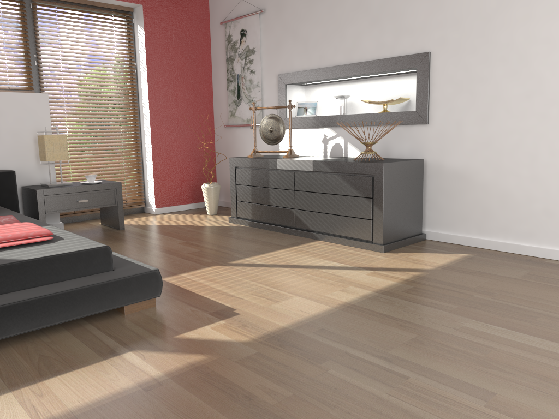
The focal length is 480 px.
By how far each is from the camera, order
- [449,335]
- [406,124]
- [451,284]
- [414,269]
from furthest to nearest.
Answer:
[406,124] → [414,269] → [451,284] → [449,335]

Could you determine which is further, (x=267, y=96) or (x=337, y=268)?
(x=267, y=96)

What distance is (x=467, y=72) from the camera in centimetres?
329

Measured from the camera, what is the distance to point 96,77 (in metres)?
4.72

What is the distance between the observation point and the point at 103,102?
15.8 ft

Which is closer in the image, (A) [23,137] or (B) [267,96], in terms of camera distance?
(A) [23,137]

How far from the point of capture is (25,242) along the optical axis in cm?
232

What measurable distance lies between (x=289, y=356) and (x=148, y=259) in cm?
172

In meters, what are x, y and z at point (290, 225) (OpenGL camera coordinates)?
(0.09, -0.13, -3.96)

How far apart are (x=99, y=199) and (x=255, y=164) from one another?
54.0 inches

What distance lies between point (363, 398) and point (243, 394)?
38 cm

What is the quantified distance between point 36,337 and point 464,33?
311cm

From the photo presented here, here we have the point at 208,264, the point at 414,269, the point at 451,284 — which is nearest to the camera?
the point at 451,284

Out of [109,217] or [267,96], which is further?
[267,96]

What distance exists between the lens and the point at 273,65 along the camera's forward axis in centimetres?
468

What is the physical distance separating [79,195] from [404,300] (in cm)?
287

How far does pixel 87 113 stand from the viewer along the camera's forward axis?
15.4 feet

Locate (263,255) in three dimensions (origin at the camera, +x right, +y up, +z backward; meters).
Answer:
(-0.11, -0.31, -3.28)

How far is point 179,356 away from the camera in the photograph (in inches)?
71.5

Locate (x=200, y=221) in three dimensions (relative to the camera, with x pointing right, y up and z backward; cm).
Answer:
(-76, -11, -464)

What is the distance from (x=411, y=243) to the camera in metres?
3.51

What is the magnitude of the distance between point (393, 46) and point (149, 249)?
2380mm

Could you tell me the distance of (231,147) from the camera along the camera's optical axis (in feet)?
17.5
